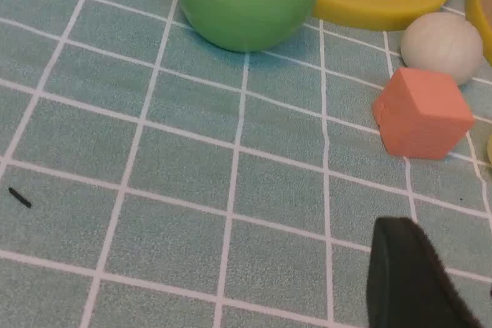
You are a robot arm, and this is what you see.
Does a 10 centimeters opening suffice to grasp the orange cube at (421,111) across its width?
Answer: yes
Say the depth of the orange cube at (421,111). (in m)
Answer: 0.29
